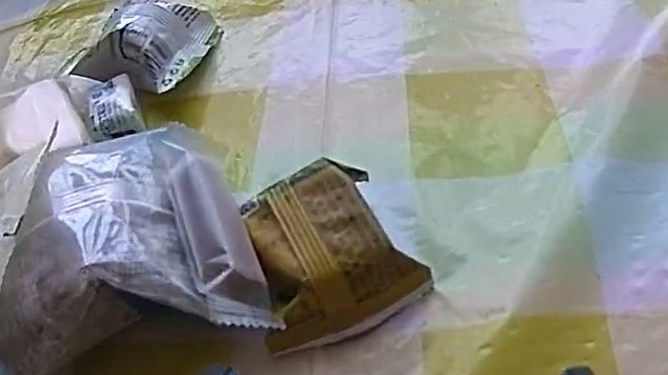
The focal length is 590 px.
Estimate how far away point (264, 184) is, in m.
0.201
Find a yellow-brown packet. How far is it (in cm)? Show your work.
Position in the image: (335, 253)
Edges: (279, 180), (362, 333)
Apparent size = √((362 - 279)² + (333 - 180)²) = 174 px
True size ≈ 5.1 cm
Depth = focal length · true size / apparent size = 590 · 5.1 / 174 = 17.3 cm
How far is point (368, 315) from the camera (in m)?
0.164
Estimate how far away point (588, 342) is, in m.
0.160
